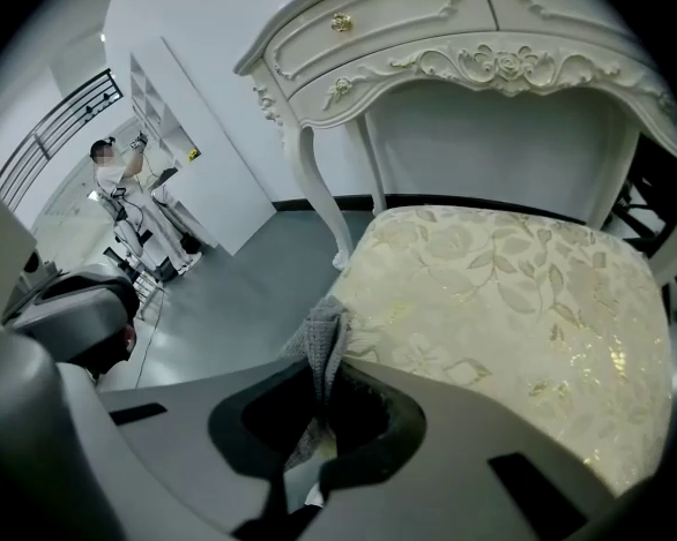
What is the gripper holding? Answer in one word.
Cloth
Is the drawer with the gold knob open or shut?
The drawer is shut.
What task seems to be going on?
Wiping a chair seat
Calculate the distance from the leg @ (322, 202) to point (175, 279). I need it in cm.
226.2 cm
distance from camera to point (175, 279)? I need it in cm.
162.9 cm
